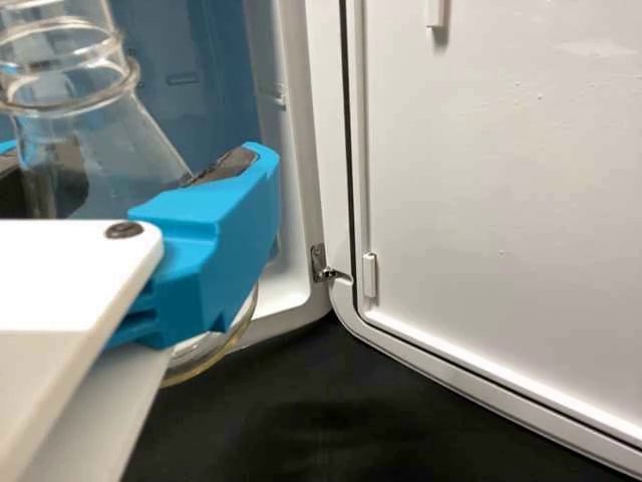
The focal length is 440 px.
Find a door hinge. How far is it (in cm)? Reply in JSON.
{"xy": [322, 271], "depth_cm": 34.2}
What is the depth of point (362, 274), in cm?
31.5
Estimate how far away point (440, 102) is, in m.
0.233
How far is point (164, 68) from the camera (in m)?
0.430
